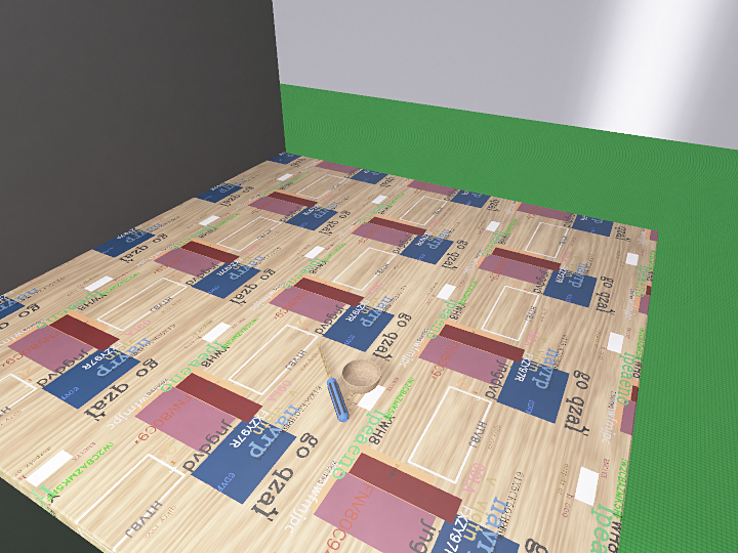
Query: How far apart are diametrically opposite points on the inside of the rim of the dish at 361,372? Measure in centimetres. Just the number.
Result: 5
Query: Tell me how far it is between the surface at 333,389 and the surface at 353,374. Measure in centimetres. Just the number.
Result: 5
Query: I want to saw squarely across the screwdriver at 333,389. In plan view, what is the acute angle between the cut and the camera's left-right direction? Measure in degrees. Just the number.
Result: 18
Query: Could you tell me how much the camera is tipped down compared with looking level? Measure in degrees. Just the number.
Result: 34
